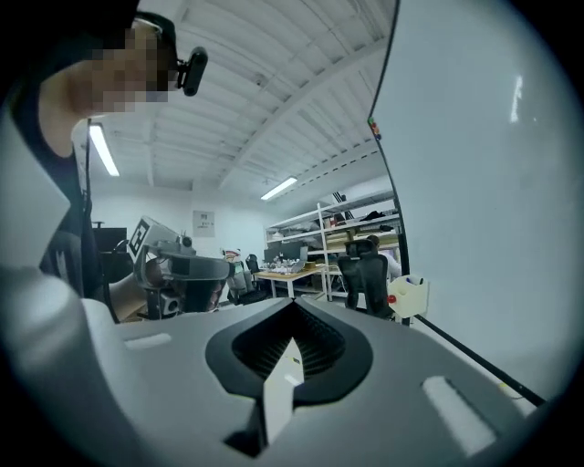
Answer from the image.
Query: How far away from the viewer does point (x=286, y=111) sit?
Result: 1.29m
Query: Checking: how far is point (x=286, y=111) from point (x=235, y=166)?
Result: 1.31m
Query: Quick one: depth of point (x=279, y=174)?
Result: 3.01m
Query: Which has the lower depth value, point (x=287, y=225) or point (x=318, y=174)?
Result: Point (x=318, y=174)
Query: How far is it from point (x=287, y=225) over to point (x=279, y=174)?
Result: 1.39m
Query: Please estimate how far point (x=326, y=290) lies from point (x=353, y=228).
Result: 1.25m
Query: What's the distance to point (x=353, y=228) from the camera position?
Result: 2.30m
